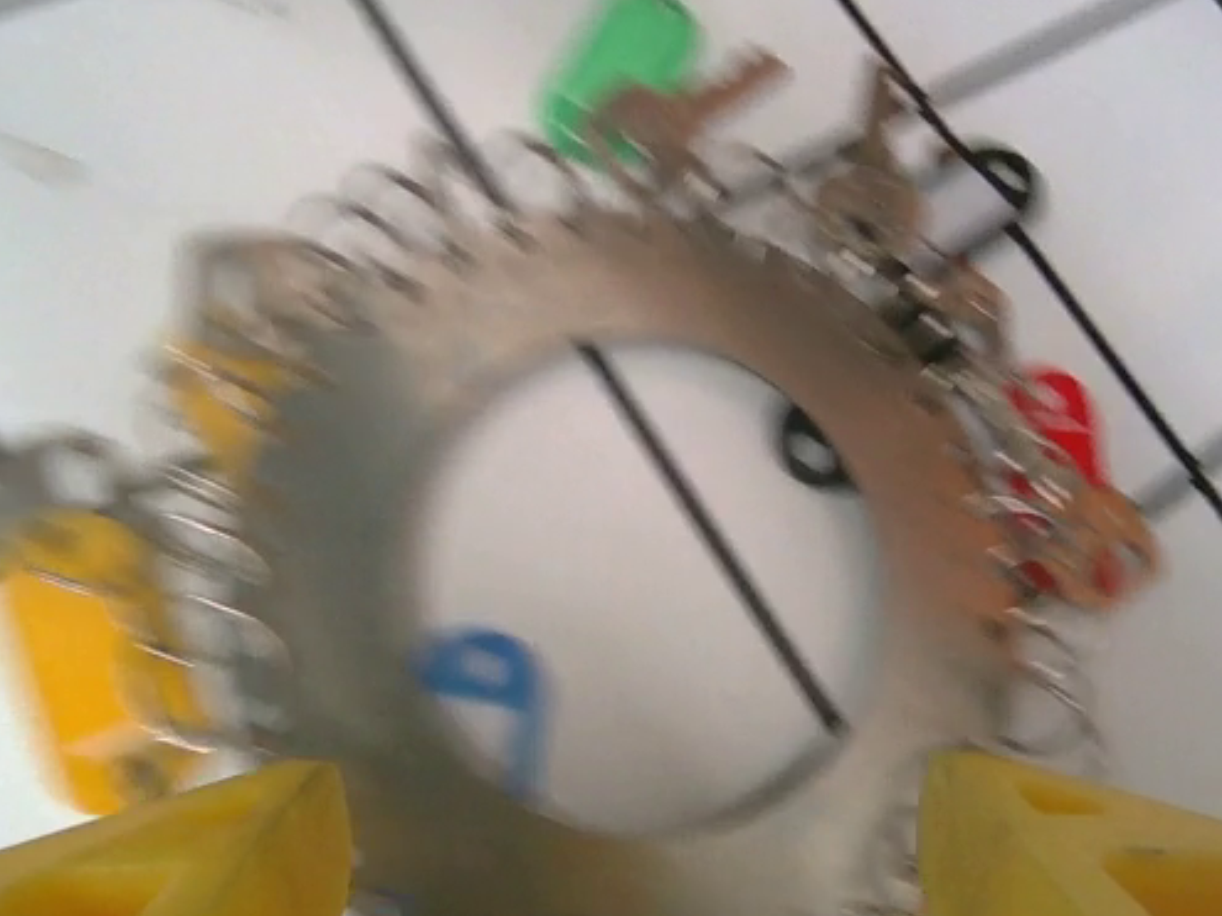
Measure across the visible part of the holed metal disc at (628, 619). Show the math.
Physical size ~ 12.5 cm
Opposite edges: (286, 645), (975, 593)
Size in pixels = sqrt((975 - 286)**2 + (645 - 593)**2) = 691 px
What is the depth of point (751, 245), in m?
0.195
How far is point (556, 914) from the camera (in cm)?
15.3
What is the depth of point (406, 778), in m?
0.154
